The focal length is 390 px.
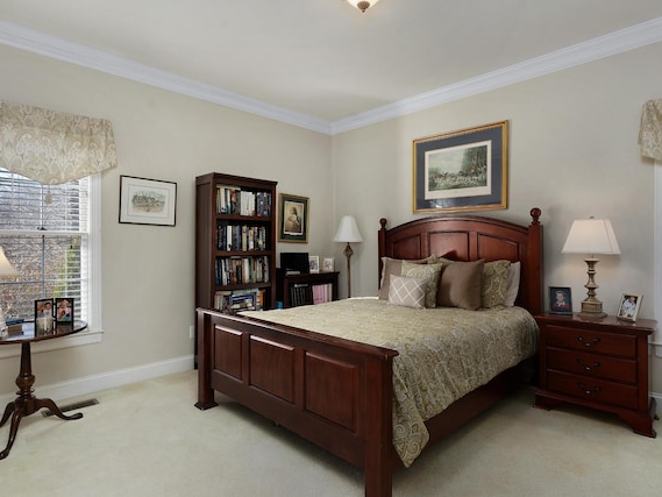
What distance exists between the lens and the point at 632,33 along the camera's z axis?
9.70ft

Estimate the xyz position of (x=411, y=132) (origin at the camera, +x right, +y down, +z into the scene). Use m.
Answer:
(0.90, -1.31, 4.39)

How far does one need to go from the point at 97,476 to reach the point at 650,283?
3.85m

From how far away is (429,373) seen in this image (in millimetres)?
2102

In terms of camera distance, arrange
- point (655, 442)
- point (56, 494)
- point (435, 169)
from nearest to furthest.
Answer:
point (56, 494) → point (655, 442) → point (435, 169)

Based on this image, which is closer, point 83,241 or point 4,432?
point 4,432

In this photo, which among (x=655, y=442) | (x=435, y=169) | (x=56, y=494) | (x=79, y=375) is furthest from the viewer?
(x=435, y=169)

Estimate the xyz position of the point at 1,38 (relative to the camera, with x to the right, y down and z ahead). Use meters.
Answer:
(-2.41, -1.54, 2.86)

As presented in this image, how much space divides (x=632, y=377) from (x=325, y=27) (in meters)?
3.25

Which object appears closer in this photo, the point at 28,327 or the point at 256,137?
the point at 28,327

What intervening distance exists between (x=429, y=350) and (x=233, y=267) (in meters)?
2.33

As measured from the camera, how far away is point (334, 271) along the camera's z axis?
494cm

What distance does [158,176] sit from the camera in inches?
145

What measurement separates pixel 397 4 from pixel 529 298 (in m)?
2.54

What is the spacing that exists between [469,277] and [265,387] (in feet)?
6.14

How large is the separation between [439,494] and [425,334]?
31.3 inches

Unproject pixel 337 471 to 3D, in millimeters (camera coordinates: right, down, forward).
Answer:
(38, 1212, 2121)

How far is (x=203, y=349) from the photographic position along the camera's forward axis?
3032mm

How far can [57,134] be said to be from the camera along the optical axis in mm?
3063

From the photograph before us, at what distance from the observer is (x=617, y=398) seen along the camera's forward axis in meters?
2.65

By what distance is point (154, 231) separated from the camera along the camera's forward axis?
3.66 metres

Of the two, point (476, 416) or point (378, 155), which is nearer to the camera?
point (476, 416)

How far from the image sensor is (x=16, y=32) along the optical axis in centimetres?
288
